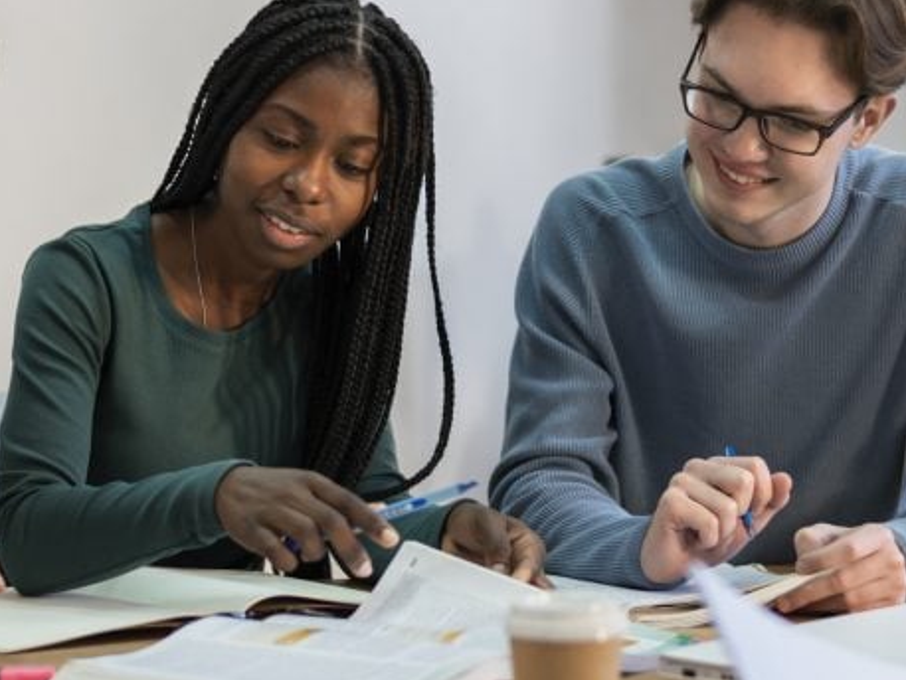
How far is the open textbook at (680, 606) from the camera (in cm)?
193.8
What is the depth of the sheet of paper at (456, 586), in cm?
182.3
